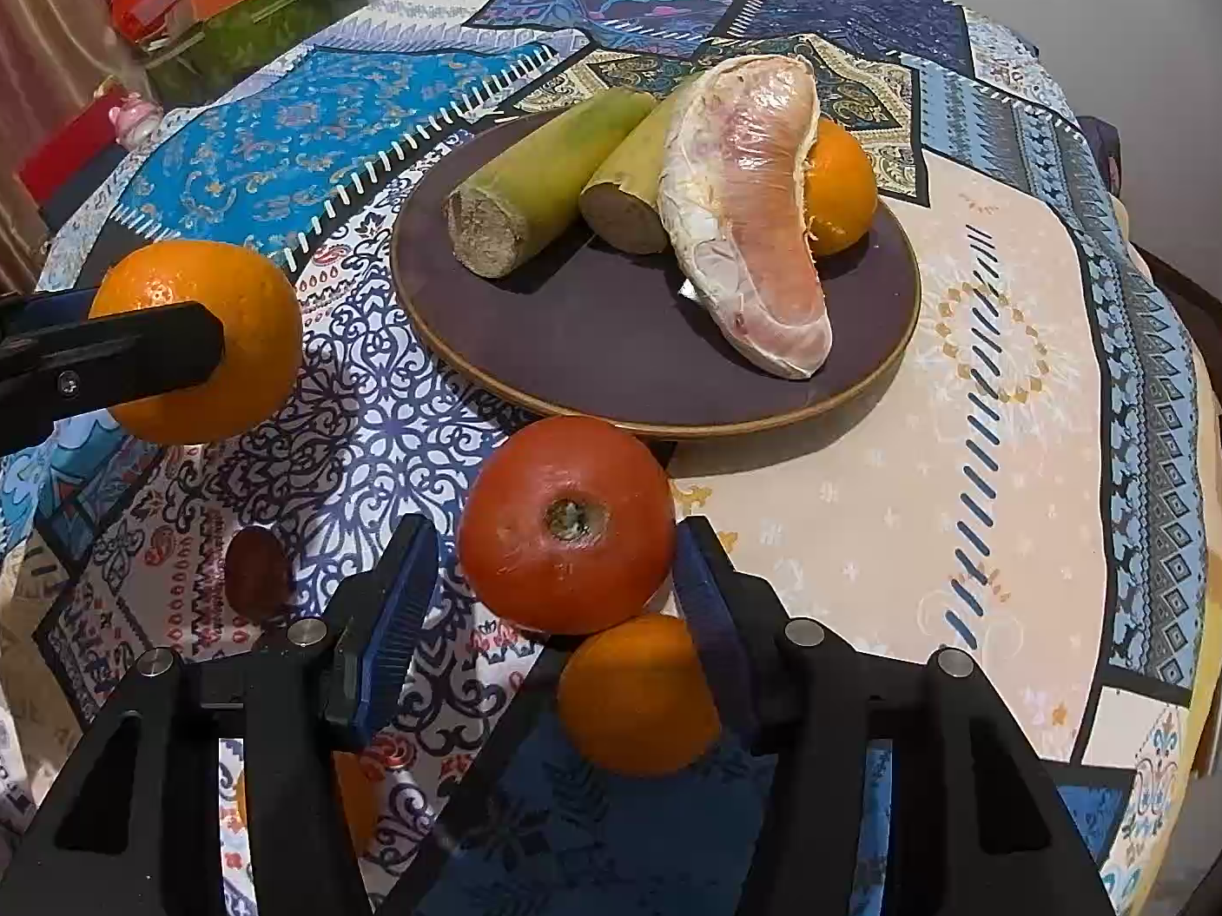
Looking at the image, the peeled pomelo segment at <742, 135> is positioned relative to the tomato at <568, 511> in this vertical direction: up.
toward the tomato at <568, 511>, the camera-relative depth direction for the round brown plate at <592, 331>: closer
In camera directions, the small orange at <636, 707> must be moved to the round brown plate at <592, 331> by 0.3 cm to the left, 8.2 cm up and 7.8 cm forward.
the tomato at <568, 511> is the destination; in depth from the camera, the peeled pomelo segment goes closer
